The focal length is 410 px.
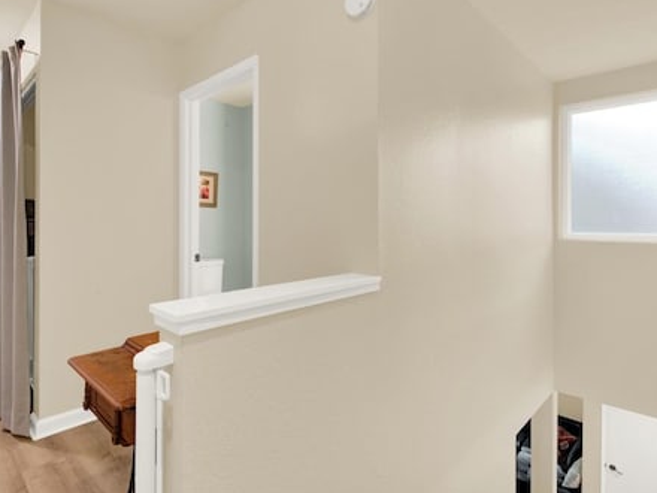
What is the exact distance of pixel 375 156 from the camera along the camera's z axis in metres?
1.74

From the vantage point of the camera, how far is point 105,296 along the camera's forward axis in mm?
2450

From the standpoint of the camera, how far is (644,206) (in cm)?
368

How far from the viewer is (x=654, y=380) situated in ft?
12.0

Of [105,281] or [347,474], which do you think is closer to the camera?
[347,474]

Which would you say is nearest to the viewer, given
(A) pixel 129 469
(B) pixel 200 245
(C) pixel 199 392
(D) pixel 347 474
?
(C) pixel 199 392

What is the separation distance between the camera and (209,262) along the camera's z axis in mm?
3860

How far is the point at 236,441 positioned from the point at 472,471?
193 cm

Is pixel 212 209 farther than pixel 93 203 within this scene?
Yes

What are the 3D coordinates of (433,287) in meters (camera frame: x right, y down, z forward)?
(0.52, 0.20, 2.19)

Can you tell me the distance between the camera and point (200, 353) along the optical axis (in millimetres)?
1080

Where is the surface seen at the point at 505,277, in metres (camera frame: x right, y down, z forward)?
(1.20, 0.20, 3.02)

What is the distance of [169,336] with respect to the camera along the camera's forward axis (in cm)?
106

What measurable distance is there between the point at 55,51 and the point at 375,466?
8.91ft

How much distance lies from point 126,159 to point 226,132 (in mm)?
1978

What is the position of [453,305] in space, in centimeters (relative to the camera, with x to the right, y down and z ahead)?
(67, 32, 238)

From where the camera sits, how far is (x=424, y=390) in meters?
2.14

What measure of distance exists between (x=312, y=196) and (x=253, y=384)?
1.00m

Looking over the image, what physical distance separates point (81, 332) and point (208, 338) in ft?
5.73

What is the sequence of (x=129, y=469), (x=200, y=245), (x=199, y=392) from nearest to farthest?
1. (x=199, y=392)
2. (x=129, y=469)
3. (x=200, y=245)

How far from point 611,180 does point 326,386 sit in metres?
3.49

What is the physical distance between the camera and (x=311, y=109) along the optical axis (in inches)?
76.7
